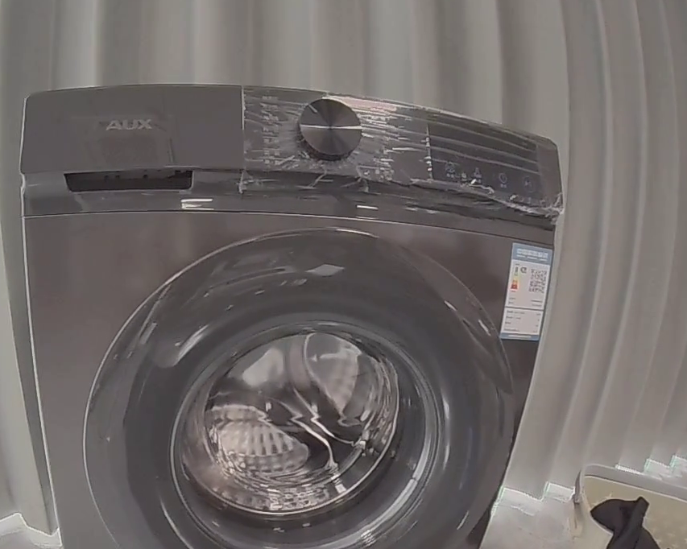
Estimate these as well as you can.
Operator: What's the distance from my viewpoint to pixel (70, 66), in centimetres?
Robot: It's about 66.5 centimetres away.
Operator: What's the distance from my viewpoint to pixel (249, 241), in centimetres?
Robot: It's about 38.0 centimetres away.
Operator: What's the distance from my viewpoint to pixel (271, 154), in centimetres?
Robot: It's about 39.4 centimetres away.
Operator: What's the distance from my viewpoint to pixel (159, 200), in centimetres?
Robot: It's about 37.0 centimetres away.
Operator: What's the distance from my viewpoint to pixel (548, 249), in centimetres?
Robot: It's about 52.0 centimetres away.
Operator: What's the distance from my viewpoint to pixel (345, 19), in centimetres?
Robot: It's about 88.4 centimetres away.
